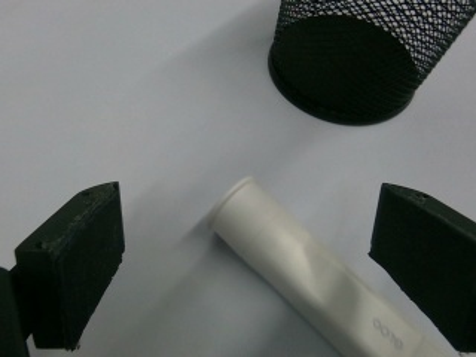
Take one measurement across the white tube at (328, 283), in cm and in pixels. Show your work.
True span ~ 2.4 cm
Edges: (300, 314), (345, 265)
Apparent span = sqrt((345 - 300)**2 + (314 - 265)**2) = 67 px
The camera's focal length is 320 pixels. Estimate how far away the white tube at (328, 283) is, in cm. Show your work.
Depth = focal length * true span / apparent span = 320 * 2.4 / 67 = 11.5 cm
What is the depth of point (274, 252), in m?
0.111
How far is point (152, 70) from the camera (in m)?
0.183
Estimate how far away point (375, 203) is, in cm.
14.5
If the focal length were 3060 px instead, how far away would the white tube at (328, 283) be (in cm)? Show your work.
Depth = focal length * true span / apparent span = 3060 * 2.4 / 67 = 109.6 cm
